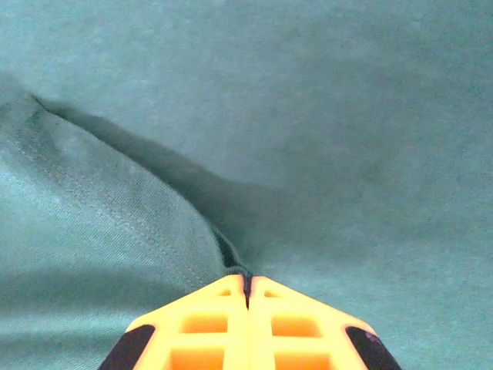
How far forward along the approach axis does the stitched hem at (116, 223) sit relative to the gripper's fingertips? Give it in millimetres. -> About 26 mm
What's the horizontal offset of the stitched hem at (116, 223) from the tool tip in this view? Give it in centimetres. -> Left: 5.0 cm
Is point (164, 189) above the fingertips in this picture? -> Yes
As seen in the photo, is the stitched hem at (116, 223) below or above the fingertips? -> Above
